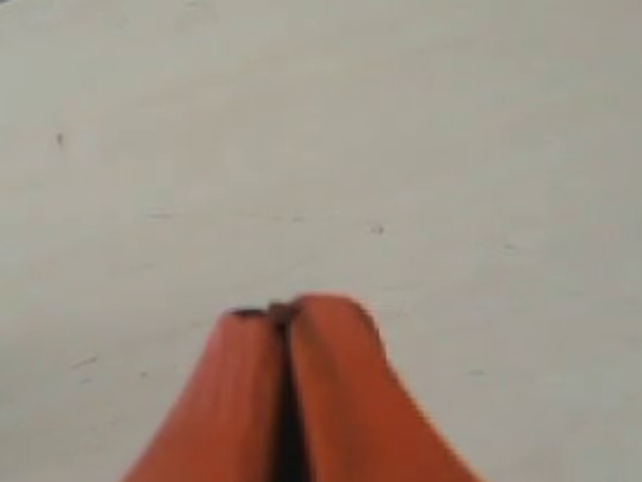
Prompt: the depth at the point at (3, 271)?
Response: 18.2 in

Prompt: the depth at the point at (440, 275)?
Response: 15.5 in

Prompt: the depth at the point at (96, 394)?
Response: 15.6 in

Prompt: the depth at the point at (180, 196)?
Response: 18.5 in

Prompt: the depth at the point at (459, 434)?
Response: 13.5 in

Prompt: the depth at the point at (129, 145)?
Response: 20.0 in

